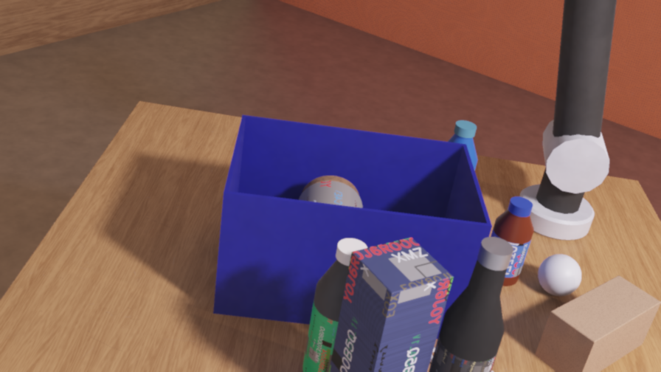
In the real scene, the box at <597, 328> and the bottle at <516, 234> are separated by 17.3 centimetres, point to point.
In the real scene, the ball at <559, 274> and the spot at pixel <448, 362> are separated by 33.1 centimetres, point to point.
In the real scene, the spot at pixel <126, 187> and the spot at pixel <376, 340> are separated by 56.8 centimetres, point to point.
In the real scene, the spot at pixel <225, 118> and the spot at pixel <628, 321> are separated by 76.6 centimetres, point to point.
In the real scene, the spot at pixel <539, 169> and the spot at pixel <524, 191> are separated by 17.1 centimetres, point to point.
The ball at <559, 274> has a depth from the camera of 103.6 centimetres.
Between the spot at pixel <524, 191> and the box at <597, 328>, the greater distance from the camera belongs to the spot at pixel <524, 191>.
From the lens, the bottle at <516, 234> is about 103.0 centimetres away.
